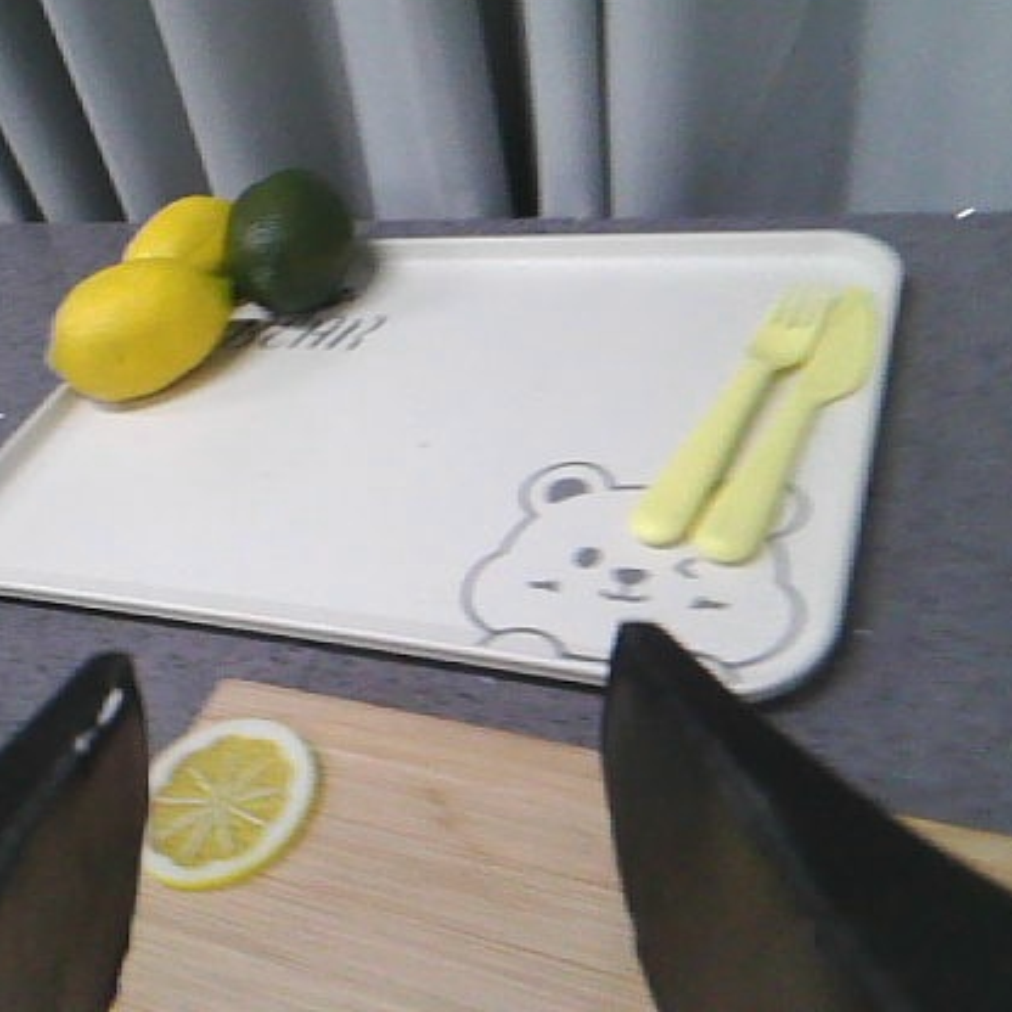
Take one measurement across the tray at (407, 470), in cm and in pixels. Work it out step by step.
Real span ≈ 37.2 cm
Edges: (43, 405), (868, 469)
Span in the image = sqrt((868 - 43)^2 + (469 - 405)^2) = 827 px
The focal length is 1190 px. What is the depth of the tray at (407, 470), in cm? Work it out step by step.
Depth = focal length * real span / span in the image = 1190 * 37.2 / 827 = 53.5 cm
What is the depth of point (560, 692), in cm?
39.4
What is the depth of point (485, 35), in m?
0.621
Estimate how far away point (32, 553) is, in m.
0.509
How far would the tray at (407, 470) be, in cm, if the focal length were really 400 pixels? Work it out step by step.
Depth = focal length * real span / span in the image = 400 * 37.2 / 827 = 18.0 cm
